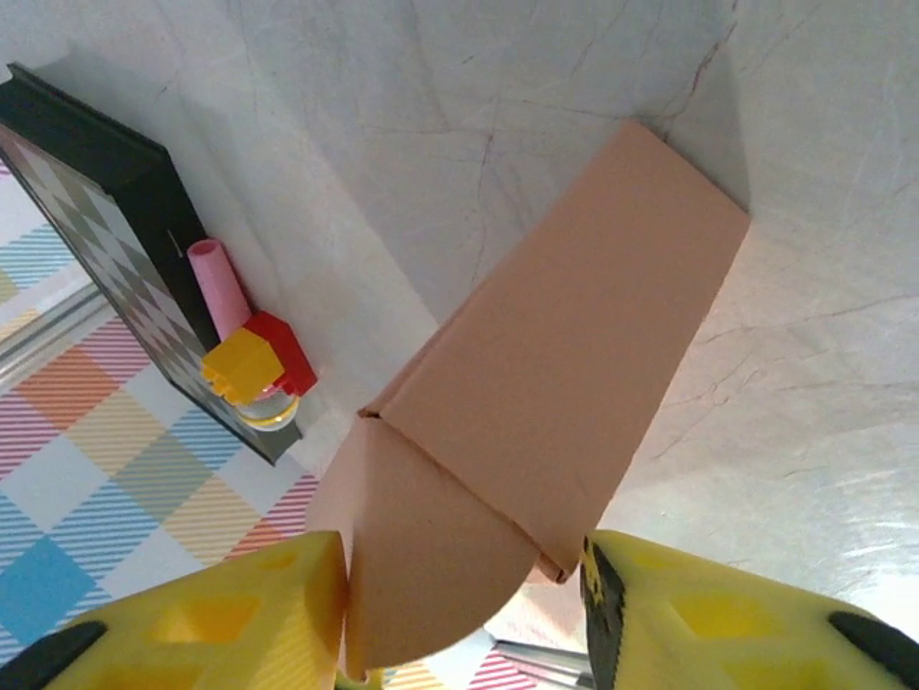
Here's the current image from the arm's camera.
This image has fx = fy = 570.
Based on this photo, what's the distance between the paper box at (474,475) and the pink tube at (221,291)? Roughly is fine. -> 13 inches
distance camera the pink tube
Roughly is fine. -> 15 inches
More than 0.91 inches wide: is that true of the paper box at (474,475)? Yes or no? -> yes
